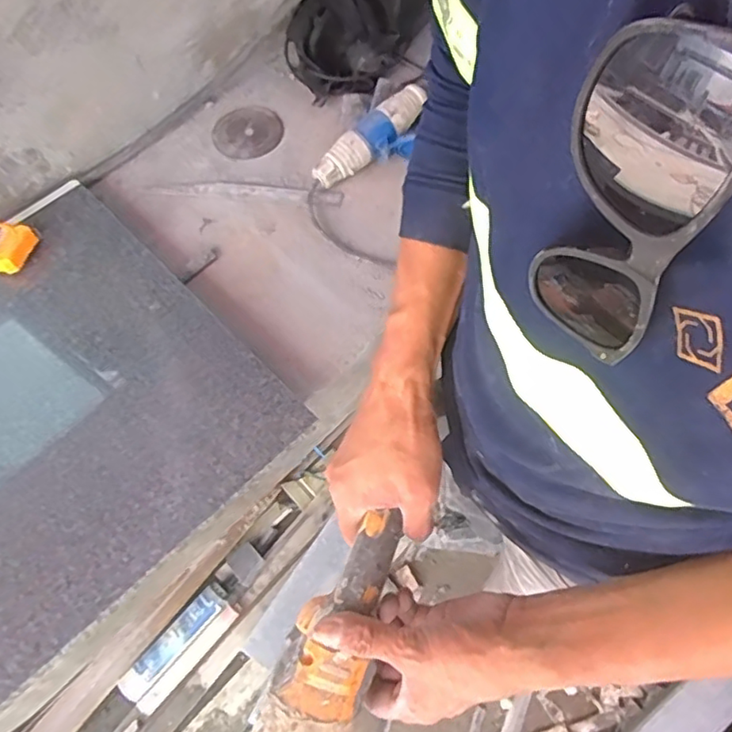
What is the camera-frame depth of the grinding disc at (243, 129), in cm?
86.7
